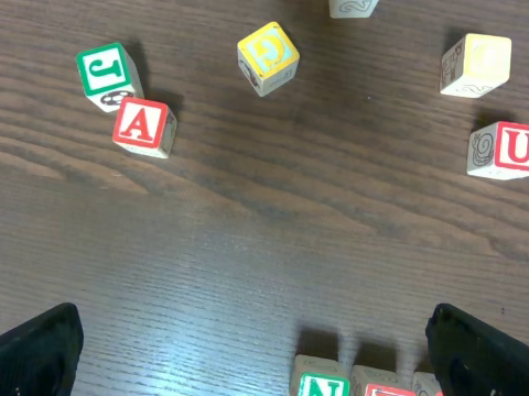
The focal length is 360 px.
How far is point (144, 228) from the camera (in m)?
0.249
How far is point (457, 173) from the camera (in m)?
0.251
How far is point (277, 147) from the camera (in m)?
0.253
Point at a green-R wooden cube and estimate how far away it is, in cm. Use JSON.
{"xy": [106, 64], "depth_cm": 22.6}
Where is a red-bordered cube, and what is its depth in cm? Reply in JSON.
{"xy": [147, 122], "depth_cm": 22.3}
